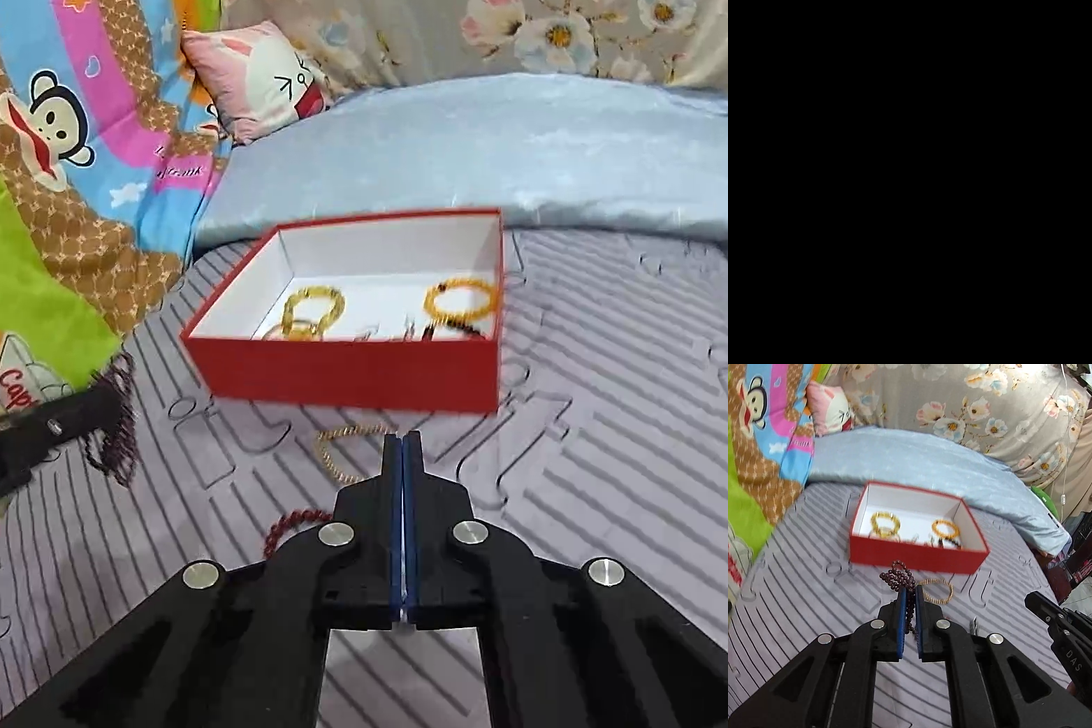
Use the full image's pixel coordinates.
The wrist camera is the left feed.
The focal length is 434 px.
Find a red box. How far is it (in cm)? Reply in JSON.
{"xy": [352, 371], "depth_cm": 27.4}
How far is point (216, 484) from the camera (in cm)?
26.8
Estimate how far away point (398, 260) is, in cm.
42.2
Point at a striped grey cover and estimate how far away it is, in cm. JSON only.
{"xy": [645, 431], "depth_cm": 24.4}
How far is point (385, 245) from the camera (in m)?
0.414
